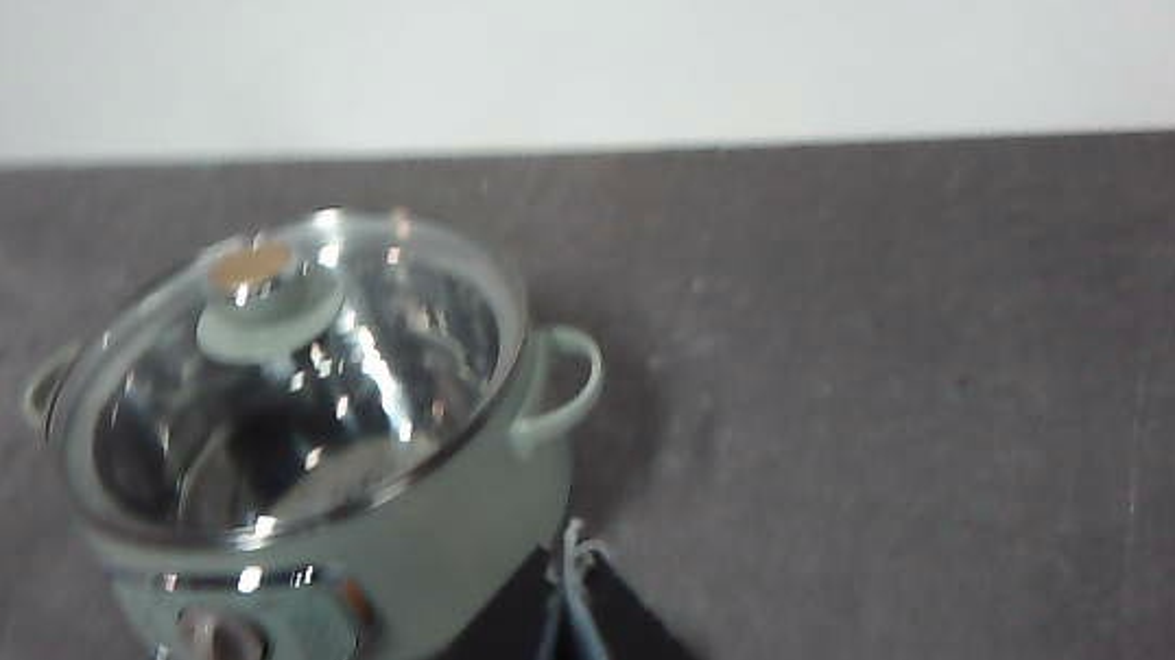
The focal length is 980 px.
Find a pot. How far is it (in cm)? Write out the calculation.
Position in the image: (385, 580)
Edges: (115, 594), (525, 311)
Size in the image = sqrt((525 - 115)^2 + (594 - 311)^2) = 498 px
Actual size ≈ 22.2 cm
Depth = focal length * actual size / size in the image = 980 * 22.2 / 498 = 43.7 cm
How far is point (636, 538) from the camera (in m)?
0.535
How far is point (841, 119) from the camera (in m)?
0.775
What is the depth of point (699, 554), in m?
0.521
